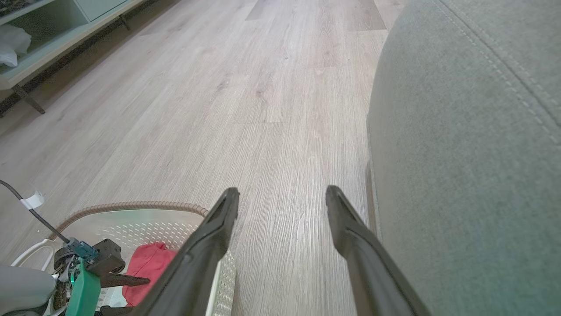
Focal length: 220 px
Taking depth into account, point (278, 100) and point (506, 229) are 66 centimetres apart.
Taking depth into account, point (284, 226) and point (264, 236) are 4 centimetres apart.
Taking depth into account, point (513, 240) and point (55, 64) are 200 centimetres apart.
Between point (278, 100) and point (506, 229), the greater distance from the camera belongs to point (278, 100).
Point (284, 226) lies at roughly 43 centimetres from the camera.
